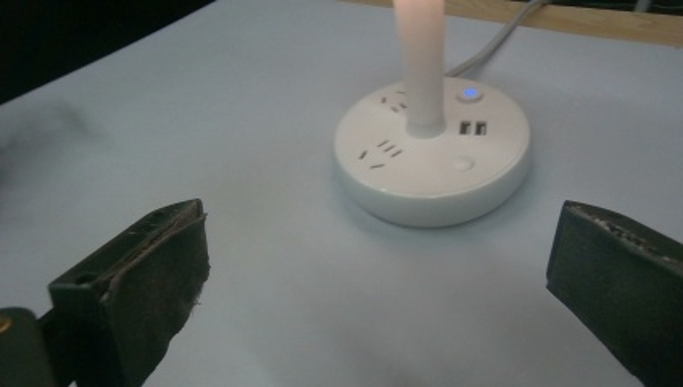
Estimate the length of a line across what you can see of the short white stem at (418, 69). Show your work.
True size ≈ 2.0 cm
Edges: (403, 69), (442, 69)
Size in the image = 442 - 403 = 39 px
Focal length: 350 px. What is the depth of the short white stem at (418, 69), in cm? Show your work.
Depth = focal length · true size / size in the image = 350 · 2.0 / 39 = 17.9 cm
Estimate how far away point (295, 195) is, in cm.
23.7
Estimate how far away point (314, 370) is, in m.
0.159
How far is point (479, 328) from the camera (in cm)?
15.7
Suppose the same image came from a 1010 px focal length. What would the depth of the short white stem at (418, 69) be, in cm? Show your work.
Depth = focal length · true size / size in the image = 1010 · 2.0 / 39 = 51.8 cm
